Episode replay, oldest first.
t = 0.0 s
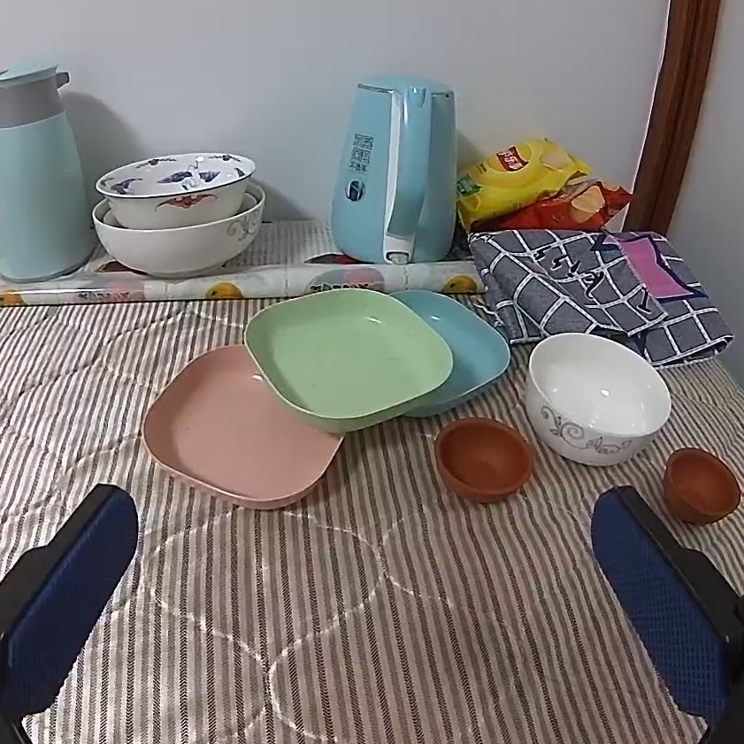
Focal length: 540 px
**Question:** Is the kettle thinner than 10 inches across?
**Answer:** Yep

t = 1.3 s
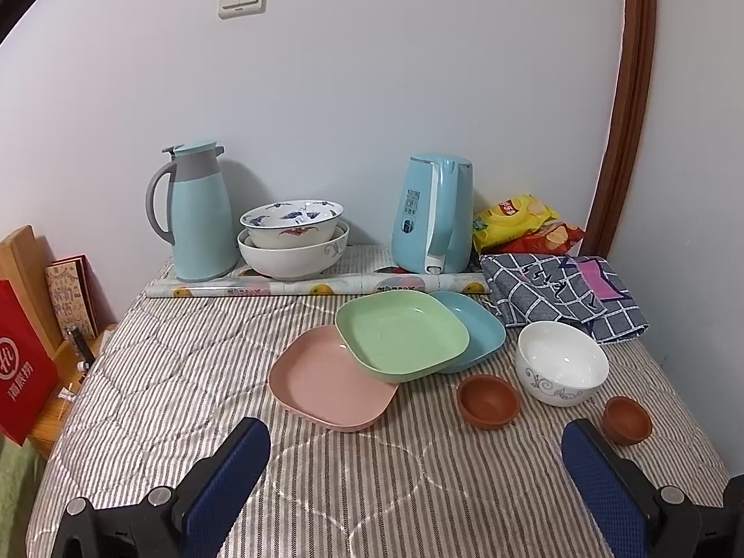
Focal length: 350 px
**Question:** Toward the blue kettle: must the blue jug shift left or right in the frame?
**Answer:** Right

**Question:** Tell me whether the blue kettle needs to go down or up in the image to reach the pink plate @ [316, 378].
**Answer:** Down

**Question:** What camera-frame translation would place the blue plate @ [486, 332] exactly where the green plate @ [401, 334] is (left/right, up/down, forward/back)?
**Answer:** Left 4.6 inches, then down 0.0 inches, then back 2.0 inches

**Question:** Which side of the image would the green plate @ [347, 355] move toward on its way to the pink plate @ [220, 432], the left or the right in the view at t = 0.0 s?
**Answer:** Left

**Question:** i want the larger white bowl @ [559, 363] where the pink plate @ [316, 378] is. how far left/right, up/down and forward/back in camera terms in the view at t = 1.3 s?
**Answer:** Left 12.1 inches, then down 0.5 inches, then back 1.5 inches

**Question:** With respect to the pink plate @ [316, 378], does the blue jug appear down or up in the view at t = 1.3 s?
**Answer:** Up

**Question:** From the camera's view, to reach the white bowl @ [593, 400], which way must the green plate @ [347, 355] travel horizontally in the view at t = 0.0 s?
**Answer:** Right

